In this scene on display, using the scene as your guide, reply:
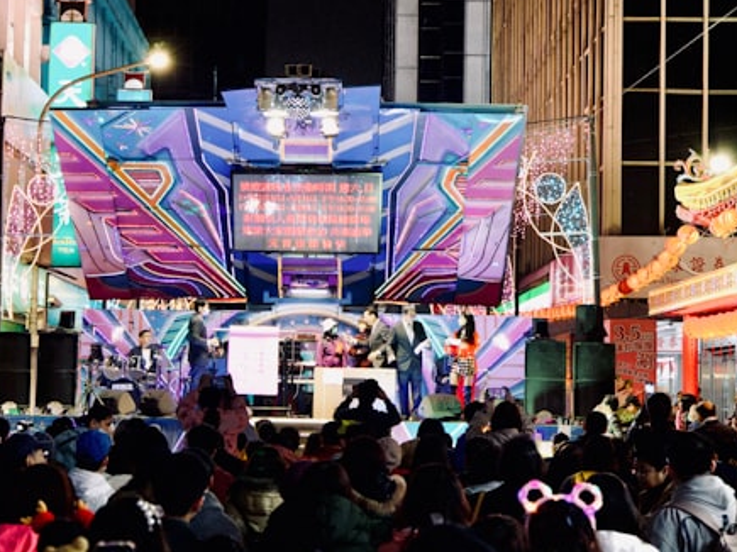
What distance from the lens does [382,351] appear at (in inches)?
1141

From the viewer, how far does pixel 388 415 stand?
12253mm

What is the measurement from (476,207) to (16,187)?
880cm

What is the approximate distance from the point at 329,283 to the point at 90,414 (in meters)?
21.9

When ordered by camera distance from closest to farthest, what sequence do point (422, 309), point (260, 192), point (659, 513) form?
point (659, 513), point (260, 192), point (422, 309)

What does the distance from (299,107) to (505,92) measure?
153 feet

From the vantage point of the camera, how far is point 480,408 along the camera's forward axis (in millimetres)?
14133

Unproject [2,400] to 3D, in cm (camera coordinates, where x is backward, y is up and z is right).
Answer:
(-2359, -192, -563)

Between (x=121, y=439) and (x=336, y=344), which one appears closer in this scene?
(x=121, y=439)

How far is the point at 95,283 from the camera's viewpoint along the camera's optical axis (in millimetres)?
31695

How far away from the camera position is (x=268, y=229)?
29.5m

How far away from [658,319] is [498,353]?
31.8 feet

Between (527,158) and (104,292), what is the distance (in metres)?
9.10

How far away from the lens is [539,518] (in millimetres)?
4248

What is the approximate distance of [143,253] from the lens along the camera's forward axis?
31.3 metres

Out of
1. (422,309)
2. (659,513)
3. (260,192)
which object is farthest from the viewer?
(422,309)

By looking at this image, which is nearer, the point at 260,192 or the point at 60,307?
the point at 260,192

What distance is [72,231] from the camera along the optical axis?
3158 cm

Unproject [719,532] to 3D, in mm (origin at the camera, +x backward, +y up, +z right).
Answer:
(-6581, -1071, 1458)

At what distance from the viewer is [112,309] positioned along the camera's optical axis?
31.2 meters

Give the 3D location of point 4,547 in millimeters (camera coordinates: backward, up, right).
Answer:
(-5811, -1033, -1382)

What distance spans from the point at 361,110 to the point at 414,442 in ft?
62.0

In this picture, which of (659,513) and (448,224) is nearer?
(659,513)
